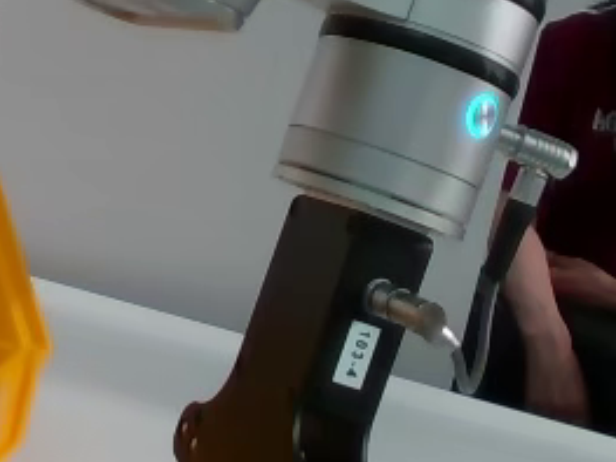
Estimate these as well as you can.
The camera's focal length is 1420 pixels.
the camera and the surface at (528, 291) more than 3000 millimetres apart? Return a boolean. False
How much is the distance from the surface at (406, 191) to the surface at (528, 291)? It comes to 169.2 centimetres.
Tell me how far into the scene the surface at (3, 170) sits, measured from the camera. It's roughly 85.1 centimetres from the lens.
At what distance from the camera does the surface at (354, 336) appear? 39.7 centimetres.
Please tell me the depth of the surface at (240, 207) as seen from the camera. Somewhere near 84.2 centimetres.
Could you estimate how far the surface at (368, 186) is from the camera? The depth is 39.4 centimetres.
